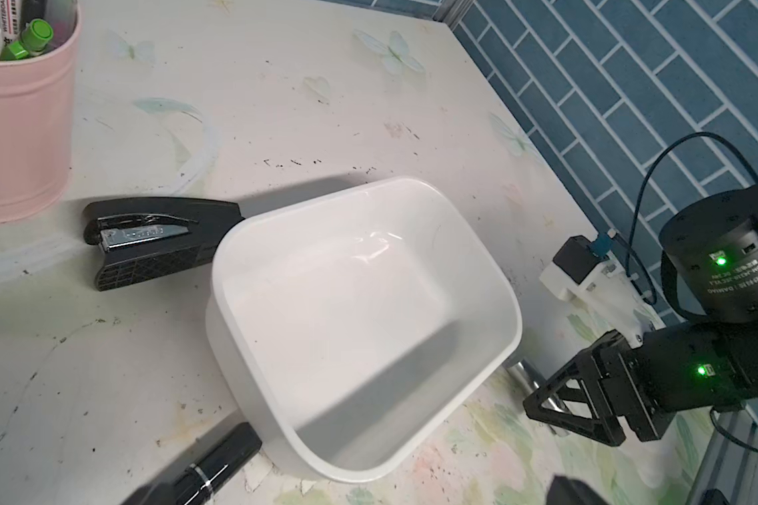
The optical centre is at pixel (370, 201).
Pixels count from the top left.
(1) How is the stapler positioned relative to the camera? Give its x, y, z in millimeters, where the axes are x right, y down, z forward.
Solution: -132, 0, 295
